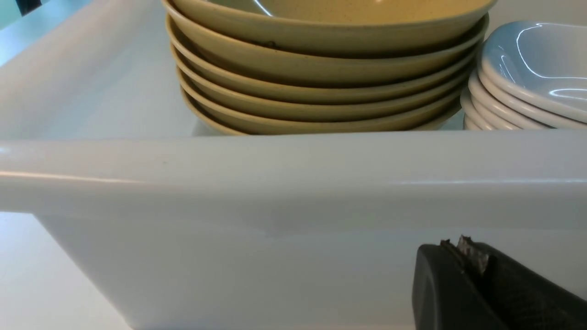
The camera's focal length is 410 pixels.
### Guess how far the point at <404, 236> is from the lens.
163 millimeters

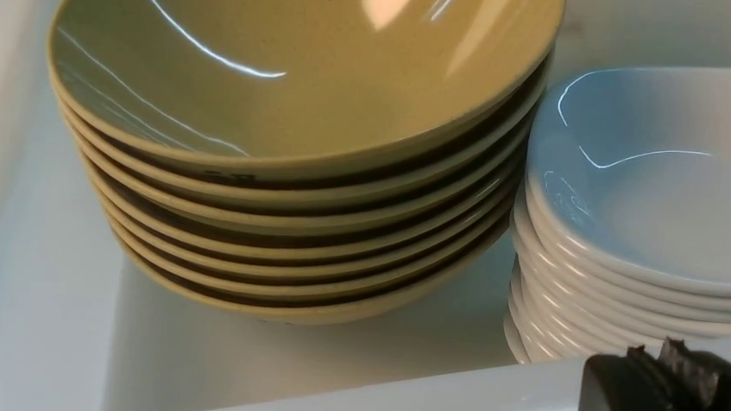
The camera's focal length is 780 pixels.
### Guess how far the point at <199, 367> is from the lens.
411 millimeters

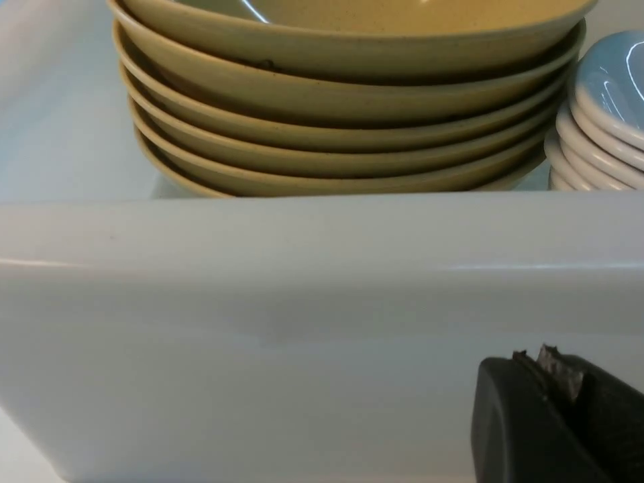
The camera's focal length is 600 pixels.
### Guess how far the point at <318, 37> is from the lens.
201 millimeters

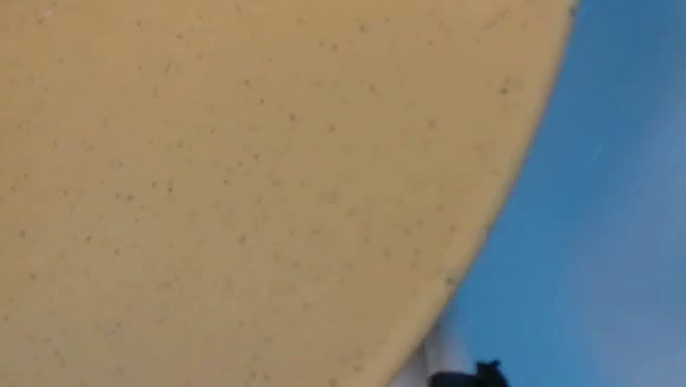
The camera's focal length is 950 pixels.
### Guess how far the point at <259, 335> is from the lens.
125 millimeters

